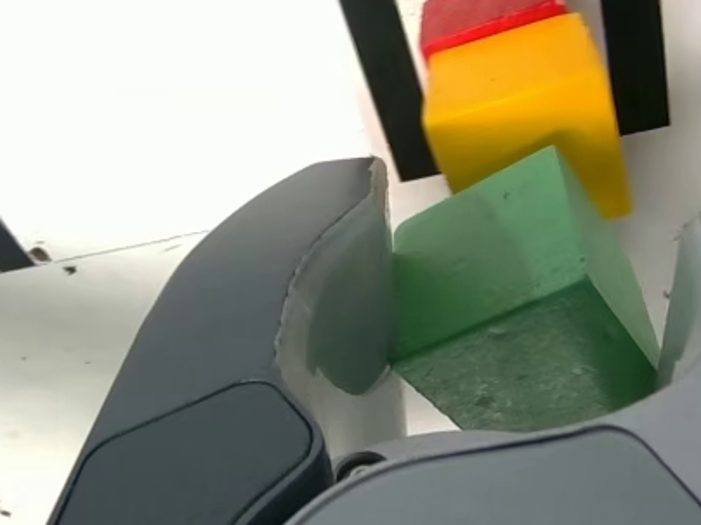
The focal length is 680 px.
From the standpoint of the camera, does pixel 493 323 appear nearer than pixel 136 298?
Yes

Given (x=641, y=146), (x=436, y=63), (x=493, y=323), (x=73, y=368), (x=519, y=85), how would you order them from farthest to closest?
(x=73, y=368) → (x=641, y=146) → (x=436, y=63) → (x=519, y=85) → (x=493, y=323)

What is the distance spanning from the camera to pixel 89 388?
357mm

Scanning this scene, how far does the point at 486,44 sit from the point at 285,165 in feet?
0.349

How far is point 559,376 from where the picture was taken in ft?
0.387

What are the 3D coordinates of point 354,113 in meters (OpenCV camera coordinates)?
(0.002, -0.053, 0.239)

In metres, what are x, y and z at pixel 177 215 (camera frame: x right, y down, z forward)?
(-0.070, -0.019, 0.278)

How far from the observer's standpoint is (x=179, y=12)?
0.735 ft

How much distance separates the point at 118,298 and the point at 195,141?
0.097 meters

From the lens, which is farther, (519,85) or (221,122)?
(221,122)

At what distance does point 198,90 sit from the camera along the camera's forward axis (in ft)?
0.791

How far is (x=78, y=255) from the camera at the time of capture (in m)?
0.299

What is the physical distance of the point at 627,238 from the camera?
0.256 m

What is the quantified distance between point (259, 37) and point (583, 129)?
12.4cm

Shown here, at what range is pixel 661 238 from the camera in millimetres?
254

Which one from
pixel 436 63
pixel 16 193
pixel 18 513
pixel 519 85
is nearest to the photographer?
pixel 519 85

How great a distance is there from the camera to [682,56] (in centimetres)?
20.9

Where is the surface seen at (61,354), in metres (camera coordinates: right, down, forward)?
(-0.142, 0.045, 0.343)

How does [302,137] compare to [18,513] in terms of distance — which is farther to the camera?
[18,513]

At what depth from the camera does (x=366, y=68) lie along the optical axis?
22.7cm

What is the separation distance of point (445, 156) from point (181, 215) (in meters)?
0.153

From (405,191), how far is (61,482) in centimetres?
29.7

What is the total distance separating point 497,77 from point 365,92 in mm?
87
